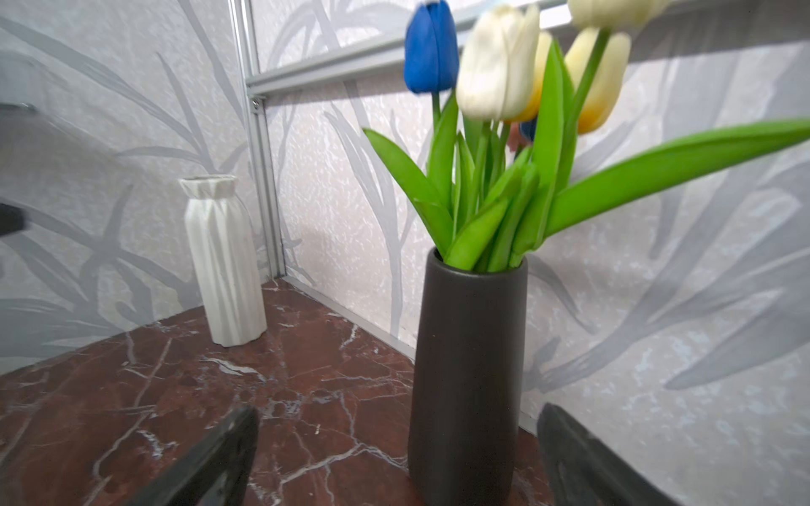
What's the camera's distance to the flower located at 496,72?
I'd estimate 12.9 centimetres.

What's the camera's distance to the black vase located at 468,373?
I'd estimate 20.0 centimetres.

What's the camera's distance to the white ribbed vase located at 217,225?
I'd estimate 39.4 centimetres.

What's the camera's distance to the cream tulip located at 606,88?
I'd estimate 13.3 centimetres.

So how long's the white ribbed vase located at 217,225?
24.0 centimetres.

